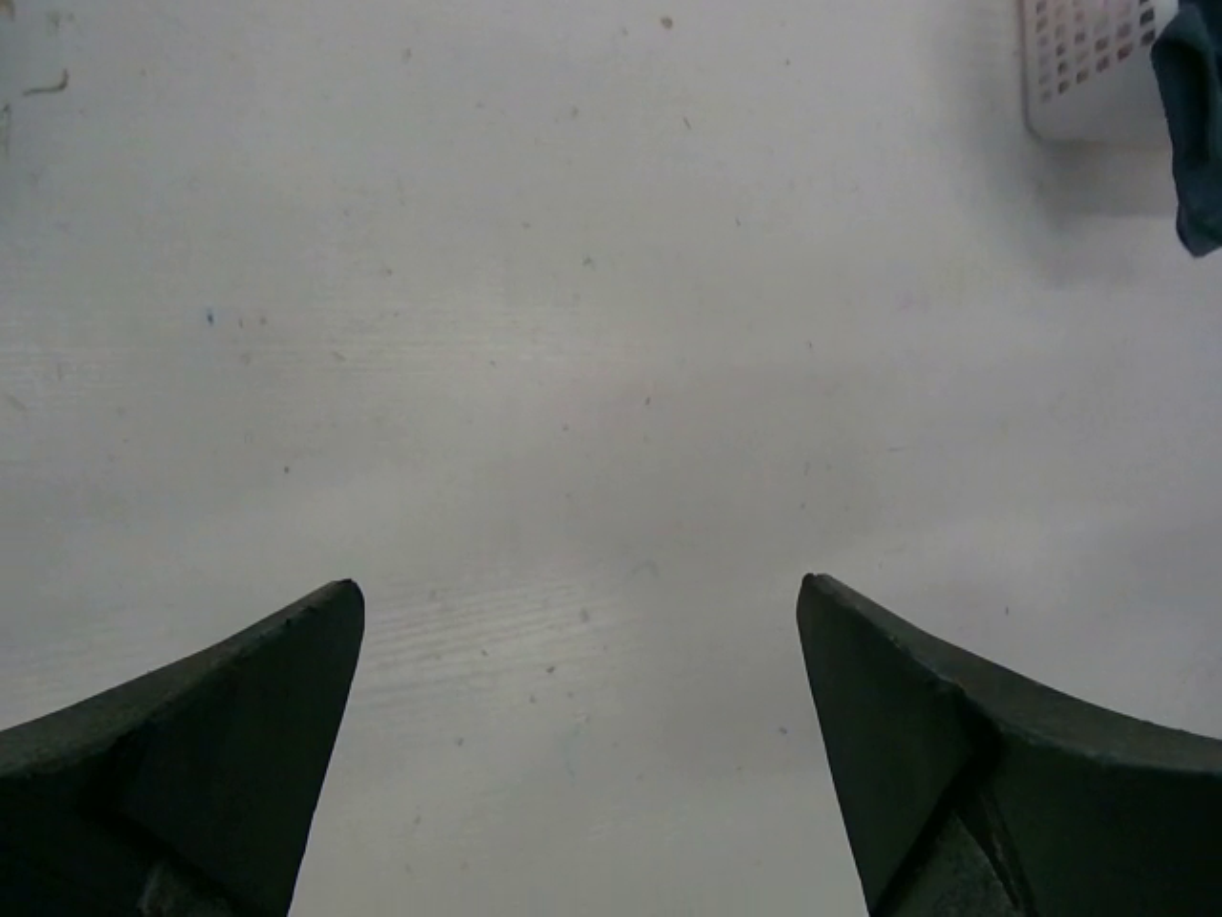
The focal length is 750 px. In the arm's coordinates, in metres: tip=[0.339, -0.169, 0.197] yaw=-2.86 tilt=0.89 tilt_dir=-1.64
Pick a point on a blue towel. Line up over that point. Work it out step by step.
Blue towel: at (1186, 52)
Going straight down, the gripper lands at: (427, 513)
Gap right in the image ≈ 0.333 m
Gap up in the image ≈ 0.216 m
Image right, in the arm's axes = (cos(yaw), sin(yaw)) = (cos(-2.86), sin(-2.86)) = (-0.961, -0.278)
Image up, in the arm's axes = (-sin(yaw), cos(yaw)) = (0.278, -0.961)
Move = gap right × image right + gap up × image up = 0.333 × (-0.961, -0.278) + 0.216 × (0.278, -0.961) = (-0.260, -0.300) m
Target = tip + move = (0.339, -0.169) + (-0.260, -0.300) = (0.079, -0.469) m
Length of the move = √((-0.260)² + (-0.300)²) = 0.397 m
Already lined up (within 0.02 m)? 0.397 ≥ 0.02, so no
